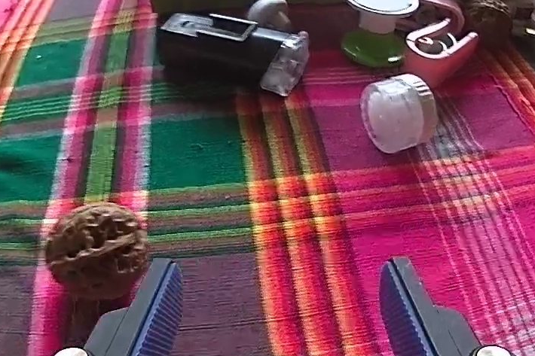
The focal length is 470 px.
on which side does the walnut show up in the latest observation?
right
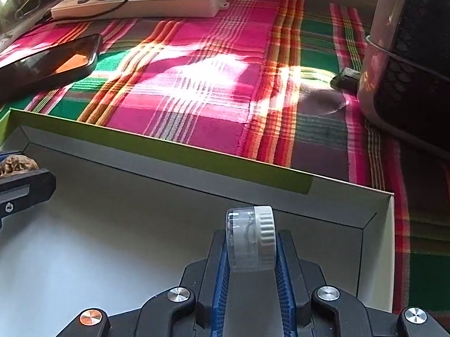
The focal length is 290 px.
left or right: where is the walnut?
left
